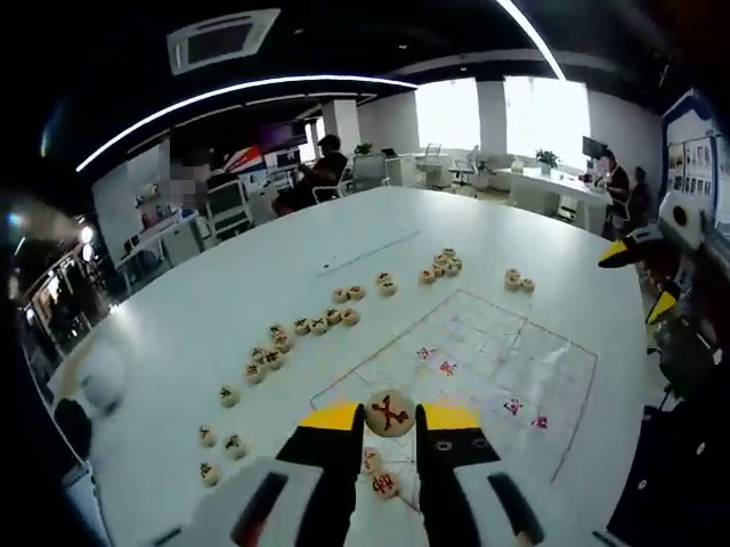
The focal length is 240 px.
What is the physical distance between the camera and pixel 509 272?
0.381 meters

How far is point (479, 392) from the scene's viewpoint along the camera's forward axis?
224mm

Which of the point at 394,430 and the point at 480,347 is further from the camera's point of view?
the point at 480,347

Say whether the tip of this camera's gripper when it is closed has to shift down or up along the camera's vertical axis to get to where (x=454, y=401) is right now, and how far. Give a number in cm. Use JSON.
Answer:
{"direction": "down", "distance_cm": 5.8}

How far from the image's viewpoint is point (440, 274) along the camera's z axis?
0.409 metres

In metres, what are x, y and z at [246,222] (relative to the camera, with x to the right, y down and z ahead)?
(-1.478, -0.797, 2.233)

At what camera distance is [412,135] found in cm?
467.0

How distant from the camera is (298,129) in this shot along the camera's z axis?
2331 mm

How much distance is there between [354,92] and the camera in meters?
4.192

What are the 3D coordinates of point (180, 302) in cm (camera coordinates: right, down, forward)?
(-50.4, 1.7, 44.4)

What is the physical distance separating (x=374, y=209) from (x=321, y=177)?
1.691 meters

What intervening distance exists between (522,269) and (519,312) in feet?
0.458

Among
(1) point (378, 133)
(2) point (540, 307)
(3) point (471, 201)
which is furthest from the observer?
(1) point (378, 133)

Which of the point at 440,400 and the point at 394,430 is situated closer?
the point at 394,430

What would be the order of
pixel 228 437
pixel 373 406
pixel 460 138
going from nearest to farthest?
pixel 373 406
pixel 228 437
pixel 460 138

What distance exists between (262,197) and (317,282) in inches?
105.58

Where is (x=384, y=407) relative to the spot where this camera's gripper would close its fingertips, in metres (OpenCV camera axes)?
(0.004, 0.003, -0.017)

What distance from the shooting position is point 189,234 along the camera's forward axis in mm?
2084

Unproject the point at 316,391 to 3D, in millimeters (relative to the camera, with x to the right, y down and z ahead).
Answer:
(-74, 107, 246)

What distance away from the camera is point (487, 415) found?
0.201 meters

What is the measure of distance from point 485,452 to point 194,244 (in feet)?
10.415

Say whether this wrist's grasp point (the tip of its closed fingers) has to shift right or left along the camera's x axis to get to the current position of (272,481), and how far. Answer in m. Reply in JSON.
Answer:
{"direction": "left", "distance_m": 0.030}

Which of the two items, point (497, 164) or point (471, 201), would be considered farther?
point (497, 164)

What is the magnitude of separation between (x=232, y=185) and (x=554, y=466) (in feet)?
9.090

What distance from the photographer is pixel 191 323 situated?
371 mm

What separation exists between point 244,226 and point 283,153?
116.6cm

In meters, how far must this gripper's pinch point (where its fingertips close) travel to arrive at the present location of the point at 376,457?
0.099
